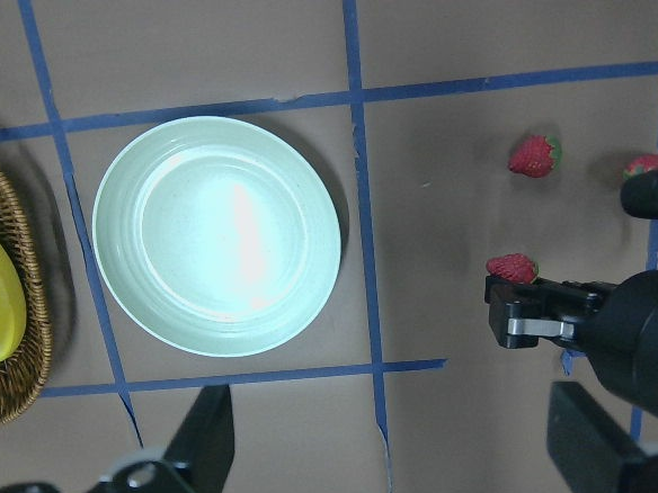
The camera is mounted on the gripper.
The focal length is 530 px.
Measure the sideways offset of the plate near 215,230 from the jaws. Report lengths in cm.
Left 13.0 cm
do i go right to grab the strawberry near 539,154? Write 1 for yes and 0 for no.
1
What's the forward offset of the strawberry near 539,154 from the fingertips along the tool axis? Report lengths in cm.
25.2 cm
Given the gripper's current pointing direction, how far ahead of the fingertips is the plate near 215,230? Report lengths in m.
0.282 m
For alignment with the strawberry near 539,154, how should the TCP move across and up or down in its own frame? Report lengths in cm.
Right 12.1 cm, up 7.3 cm
